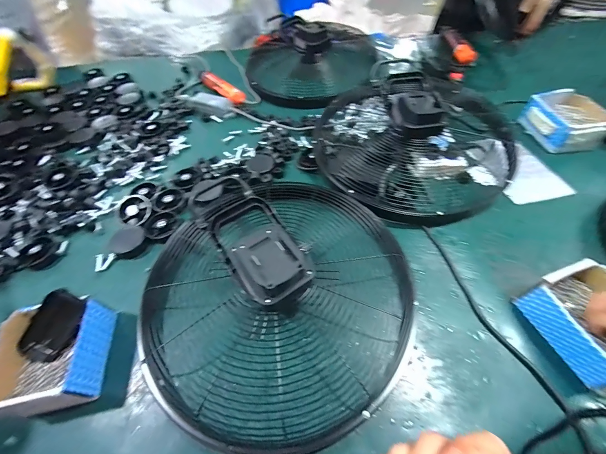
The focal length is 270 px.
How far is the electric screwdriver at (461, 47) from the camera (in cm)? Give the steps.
Edge pixels: (442, 30), (472, 64)
Actual size parallel to the image plane ≈ 15.3 cm
Apparent size = √((472 - 442)² + (64 - 30)²) = 45 px
Depth = focal length × actual size / apparent size = 270 × 15.3 / 45 = 91.8 cm
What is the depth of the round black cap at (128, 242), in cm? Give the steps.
Edge pixels: (108, 244), (149, 244)
Actual size parallel to the image plane ≈ 8.3 cm
Apparent size = 149 - 108 = 41 px
Depth = focal length × actual size / apparent size = 270 × 8.3 / 41 = 54.7 cm
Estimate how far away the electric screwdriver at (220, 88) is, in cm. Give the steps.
Edge pixels: (200, 73), (245, 102)
Actual size parallel to the image plane ≈ 16.6 cm
Apparent size = √((245 - 200)² + (102 - 73)²) = 54 px
Depth = focal length × actual size / apparent size = 270 × 16.6 / 54 = 83.0 cm
